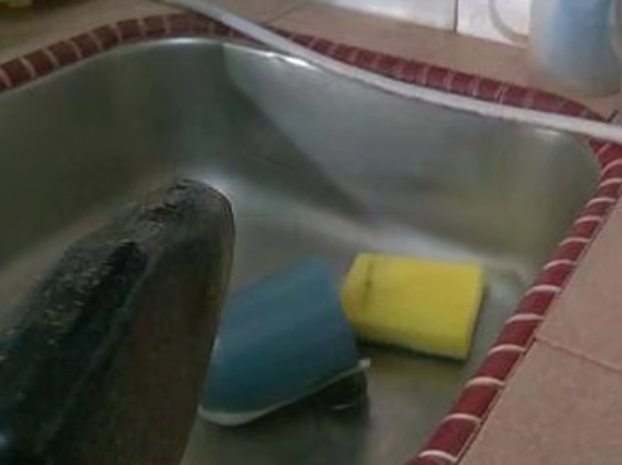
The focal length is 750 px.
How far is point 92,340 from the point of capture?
0.218 feet

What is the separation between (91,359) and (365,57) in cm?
48.7

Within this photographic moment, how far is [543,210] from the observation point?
0.461m

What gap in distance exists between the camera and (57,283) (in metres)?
0.072

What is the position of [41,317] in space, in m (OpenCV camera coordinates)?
(-0.023, 0.007, 0.068)

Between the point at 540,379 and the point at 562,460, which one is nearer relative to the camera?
the point at 562,460

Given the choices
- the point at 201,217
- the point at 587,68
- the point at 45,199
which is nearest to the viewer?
the point at 201,217

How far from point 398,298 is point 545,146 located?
0.490 ft

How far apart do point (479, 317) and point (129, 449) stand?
0.458 m

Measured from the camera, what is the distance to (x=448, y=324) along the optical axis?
1.624ft

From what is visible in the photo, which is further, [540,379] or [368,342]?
[368,342]

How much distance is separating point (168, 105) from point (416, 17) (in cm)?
21.5

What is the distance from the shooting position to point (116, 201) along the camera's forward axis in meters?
0.629

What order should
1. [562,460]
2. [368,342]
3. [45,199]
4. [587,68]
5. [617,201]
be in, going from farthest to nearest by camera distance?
[45,199]
[368,342]
[587,68]
[617,201]
[562,460]

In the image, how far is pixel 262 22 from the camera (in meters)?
0.592

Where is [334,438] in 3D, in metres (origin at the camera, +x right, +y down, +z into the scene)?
(0.015, 0.124, 0.459)

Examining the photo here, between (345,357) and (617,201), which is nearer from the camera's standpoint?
(617,201)

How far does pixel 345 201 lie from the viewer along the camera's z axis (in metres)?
0.598

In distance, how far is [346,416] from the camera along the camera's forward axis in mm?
471

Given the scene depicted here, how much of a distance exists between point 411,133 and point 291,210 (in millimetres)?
150

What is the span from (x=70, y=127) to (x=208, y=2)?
14.6cm

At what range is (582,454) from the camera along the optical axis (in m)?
0.246

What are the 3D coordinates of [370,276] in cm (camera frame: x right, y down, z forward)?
(4.4, 3.1, 53.7)
